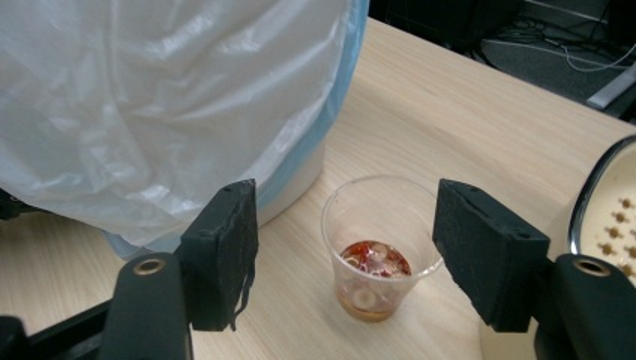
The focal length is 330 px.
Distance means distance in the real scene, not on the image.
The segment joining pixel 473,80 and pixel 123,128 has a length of 43.4 cm.
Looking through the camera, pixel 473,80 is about 43.9 cm away.
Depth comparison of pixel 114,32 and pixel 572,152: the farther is pixel 572,152.
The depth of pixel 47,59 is 11.6 cm.
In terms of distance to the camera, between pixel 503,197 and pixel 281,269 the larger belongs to pixel 503,197.
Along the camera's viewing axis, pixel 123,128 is 14.3 cm out.
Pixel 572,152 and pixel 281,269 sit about 33.1 cm from each other.
